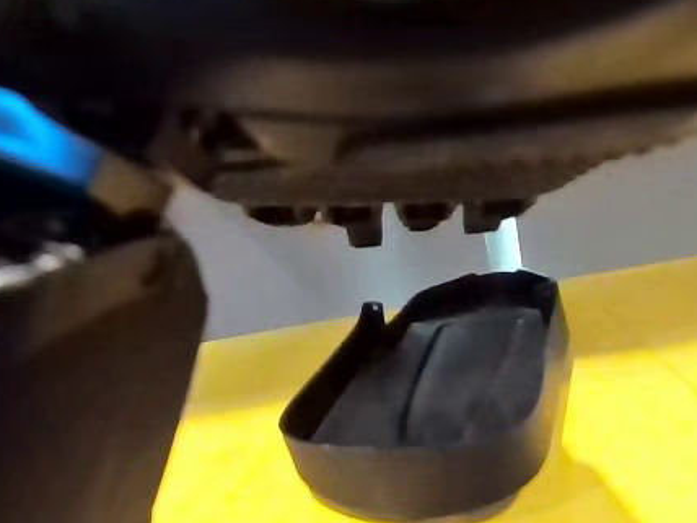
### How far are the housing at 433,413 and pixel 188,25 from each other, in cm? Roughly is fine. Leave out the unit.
26

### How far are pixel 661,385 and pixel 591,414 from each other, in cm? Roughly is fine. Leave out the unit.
5

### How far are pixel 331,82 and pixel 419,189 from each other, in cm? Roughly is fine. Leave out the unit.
2

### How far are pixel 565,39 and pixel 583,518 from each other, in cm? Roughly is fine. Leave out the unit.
20

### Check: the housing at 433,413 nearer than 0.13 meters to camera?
No

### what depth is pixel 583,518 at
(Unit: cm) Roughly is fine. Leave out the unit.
19

